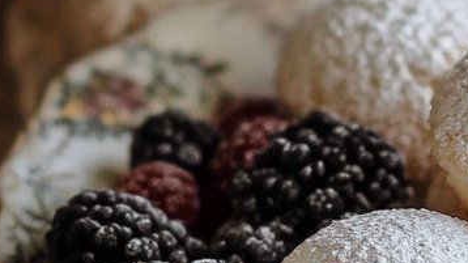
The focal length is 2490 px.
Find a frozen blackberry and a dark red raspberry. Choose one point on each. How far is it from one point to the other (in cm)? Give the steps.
Frozen blackberry: at (319, 175), depth ≈ 41.3 cm
Dark red raspberry: at (165, 189), depth ≈ 42.6 cm
Difference in the image plane ≈ 2.8 cm
Depth difference = 42.6 − 41.3 = 1.3 cm
Total distance = √(difference in the image plane² + depth difference²) = √(2.8² + 1.3²) = 3.1 cm
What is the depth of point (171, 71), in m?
0.464
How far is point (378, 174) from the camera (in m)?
0.417
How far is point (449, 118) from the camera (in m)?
0.406
